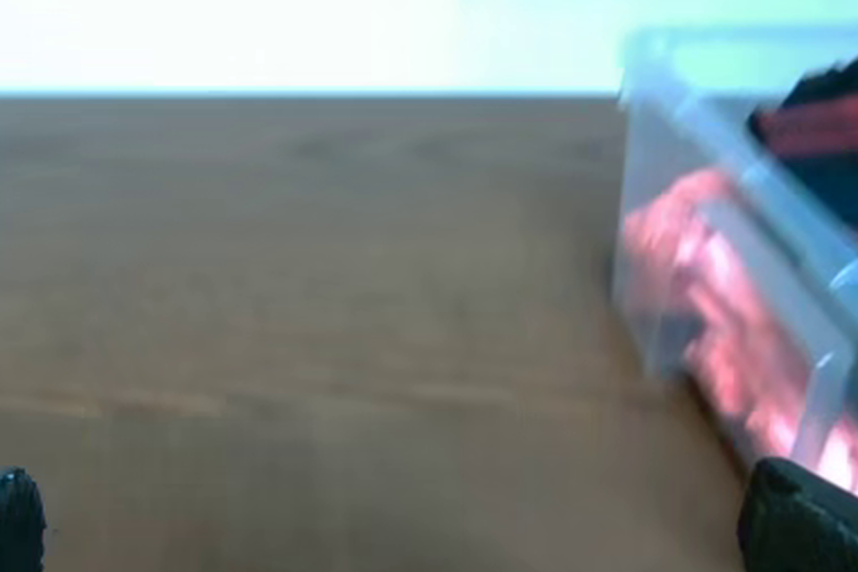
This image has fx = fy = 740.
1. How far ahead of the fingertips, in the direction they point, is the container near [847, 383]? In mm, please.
94 millimetres in the pointing direction.
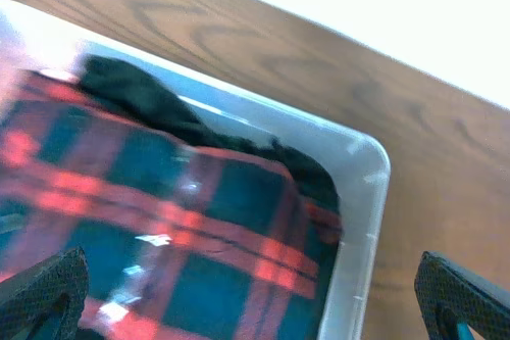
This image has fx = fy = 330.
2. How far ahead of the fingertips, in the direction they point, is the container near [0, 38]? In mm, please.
236 millimetres in the pointing direction.
